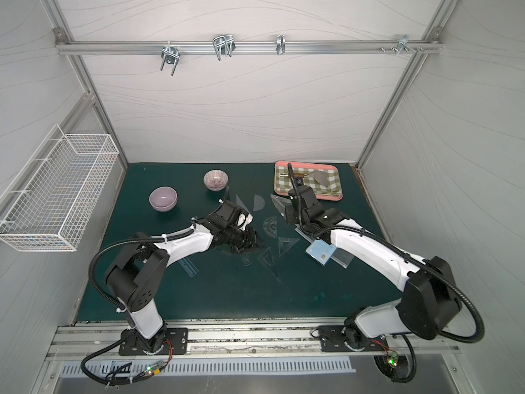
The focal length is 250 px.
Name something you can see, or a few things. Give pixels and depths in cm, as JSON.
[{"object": "plain lilac bowl", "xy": [162, 198], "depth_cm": 107.3}, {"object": "purple striped bowl", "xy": [215, 180], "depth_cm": 115.5}]
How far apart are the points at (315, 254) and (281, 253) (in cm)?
12.8
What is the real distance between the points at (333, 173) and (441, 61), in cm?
54.8
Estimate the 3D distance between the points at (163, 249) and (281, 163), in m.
0.875
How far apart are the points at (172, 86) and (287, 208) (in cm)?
63.6
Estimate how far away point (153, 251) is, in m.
0.510
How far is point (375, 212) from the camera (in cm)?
109.6
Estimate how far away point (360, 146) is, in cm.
120.4
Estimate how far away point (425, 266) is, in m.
0.450
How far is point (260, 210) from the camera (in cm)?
106.7
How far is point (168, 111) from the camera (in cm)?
104.6
